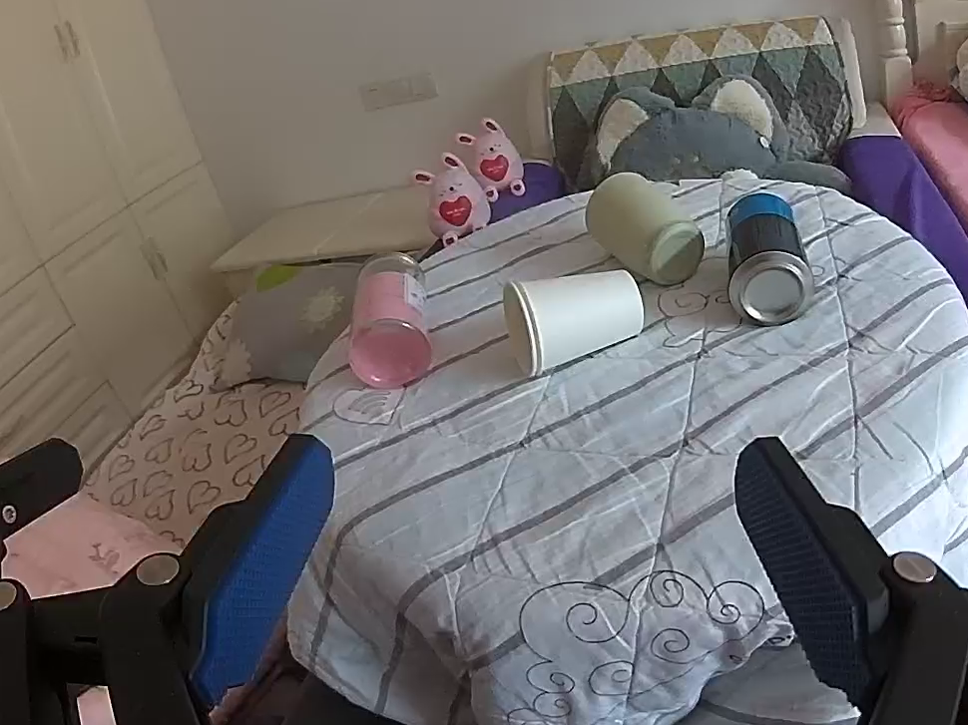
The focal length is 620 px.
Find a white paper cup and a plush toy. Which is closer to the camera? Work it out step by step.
White paper cup: pixel (562, 318), depth ≈ 43.2 cm
Plush toy: pixel (501, 171), depth ≈ 122.8 cm
Comparison: 43.2 < 122.8
Closer to the camera: white paper cup
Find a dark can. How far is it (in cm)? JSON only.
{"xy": [767, 287], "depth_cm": 42.1}
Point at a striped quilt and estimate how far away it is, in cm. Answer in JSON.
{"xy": [534, 566], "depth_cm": 30.9}
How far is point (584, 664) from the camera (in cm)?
28.3
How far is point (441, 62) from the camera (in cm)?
161.7
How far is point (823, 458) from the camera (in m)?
0.312
